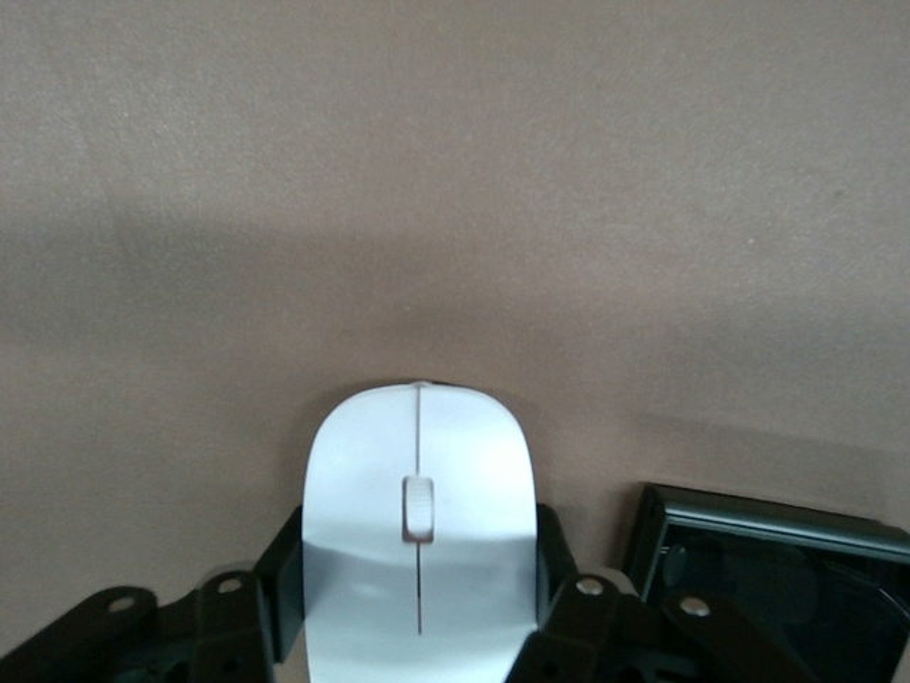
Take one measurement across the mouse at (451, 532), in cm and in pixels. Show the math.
Actual span ≈ 5.6 cm
Opposite edges: (302, 532), (535, 532)
Span in the image = 535 - 302 = 233 px
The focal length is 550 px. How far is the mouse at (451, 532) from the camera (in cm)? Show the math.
Depth = focal length × actual span / span in the image = 550 × 5.6 / 233 = 13.2 cm
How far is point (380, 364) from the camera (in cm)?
14.2
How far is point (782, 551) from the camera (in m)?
0.139
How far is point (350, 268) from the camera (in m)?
0.138
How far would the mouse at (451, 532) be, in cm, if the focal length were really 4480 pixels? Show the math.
Depth = focal length × actual span / span in the image = 4480 × 5.6 / 233 = 107.7 cm
